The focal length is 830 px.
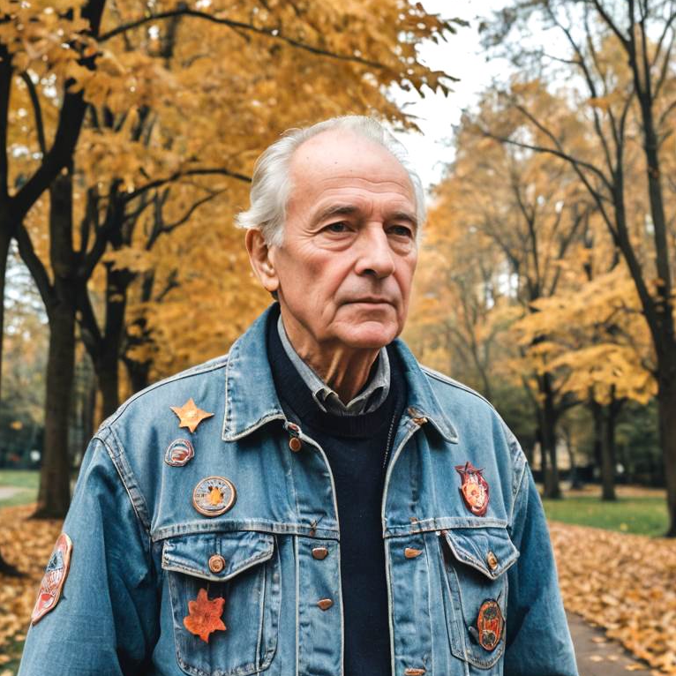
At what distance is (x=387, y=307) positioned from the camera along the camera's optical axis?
182 cm

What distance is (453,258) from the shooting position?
28.5 meters

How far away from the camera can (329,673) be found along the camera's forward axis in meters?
1.53

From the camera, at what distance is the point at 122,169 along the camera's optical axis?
28.2 feet

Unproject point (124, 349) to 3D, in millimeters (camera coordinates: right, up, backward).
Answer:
(-4391, -230, -17315)

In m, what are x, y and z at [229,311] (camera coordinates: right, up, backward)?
(-1.94, 0.47, -15.00)

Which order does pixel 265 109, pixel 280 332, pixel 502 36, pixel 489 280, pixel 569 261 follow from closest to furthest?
1. pixel 280 332
2. pixel 265 109
3. pixel 502 36
4. pixel 569 261
5. pixel 489 280

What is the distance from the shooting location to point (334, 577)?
159 centimetres

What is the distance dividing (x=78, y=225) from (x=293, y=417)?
15.1 m

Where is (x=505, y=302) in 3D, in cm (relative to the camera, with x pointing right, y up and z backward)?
(573, 122, -2829)

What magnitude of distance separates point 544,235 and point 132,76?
20.3m

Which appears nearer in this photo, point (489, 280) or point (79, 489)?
point (79, 489)

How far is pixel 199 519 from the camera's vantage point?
5.25ft

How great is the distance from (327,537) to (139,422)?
44 cm

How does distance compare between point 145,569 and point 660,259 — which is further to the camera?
point 660,259

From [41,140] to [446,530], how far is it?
9.55 metres

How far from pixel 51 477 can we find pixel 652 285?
10914 millimetres

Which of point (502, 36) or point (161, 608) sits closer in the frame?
point (161, 608)

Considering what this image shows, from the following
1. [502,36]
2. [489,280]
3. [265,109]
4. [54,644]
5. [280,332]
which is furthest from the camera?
[489,280]

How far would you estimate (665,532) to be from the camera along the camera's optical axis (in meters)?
14.9

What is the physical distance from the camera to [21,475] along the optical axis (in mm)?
50081

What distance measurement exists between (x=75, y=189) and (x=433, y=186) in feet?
21.8

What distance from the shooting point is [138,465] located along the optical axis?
1.63 m
